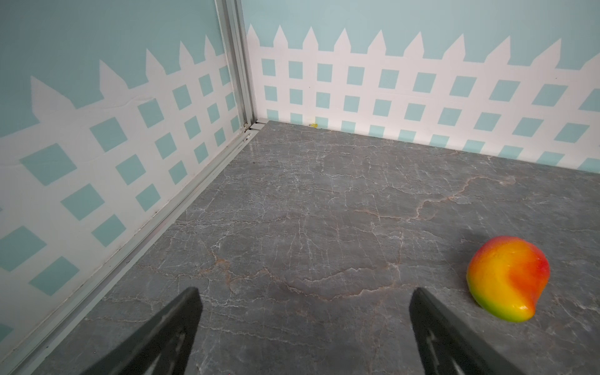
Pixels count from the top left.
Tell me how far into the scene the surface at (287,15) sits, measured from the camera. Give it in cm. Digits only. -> 38
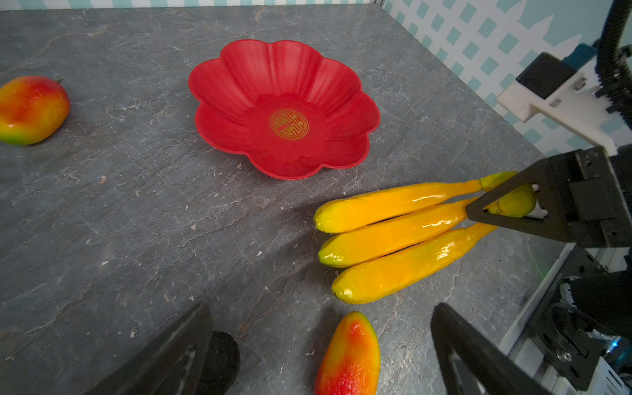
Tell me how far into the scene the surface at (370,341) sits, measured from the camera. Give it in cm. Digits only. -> 19
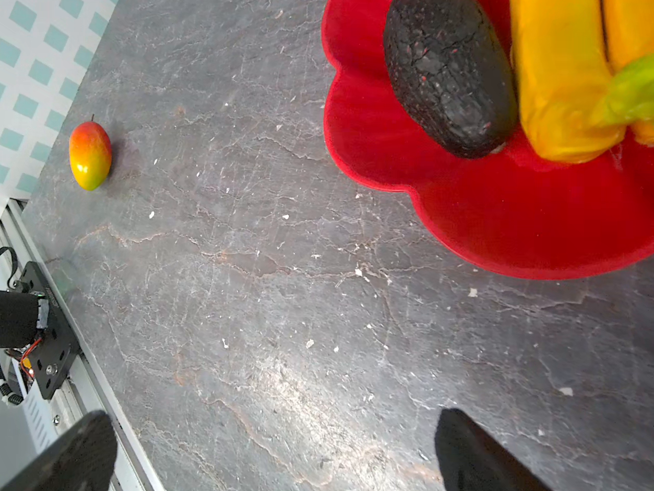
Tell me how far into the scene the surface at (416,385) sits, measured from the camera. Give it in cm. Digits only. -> 20
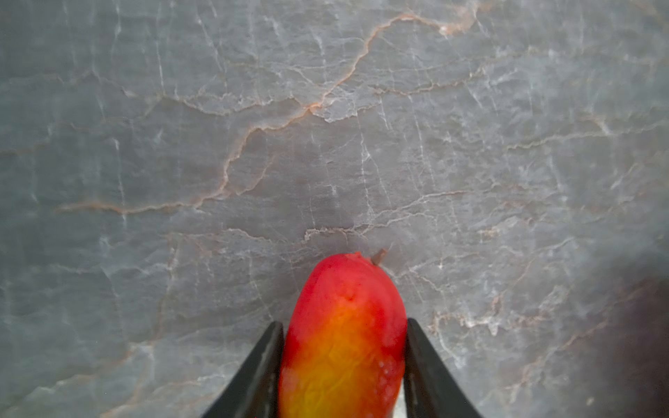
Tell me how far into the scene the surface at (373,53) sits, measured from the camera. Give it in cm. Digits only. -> 14
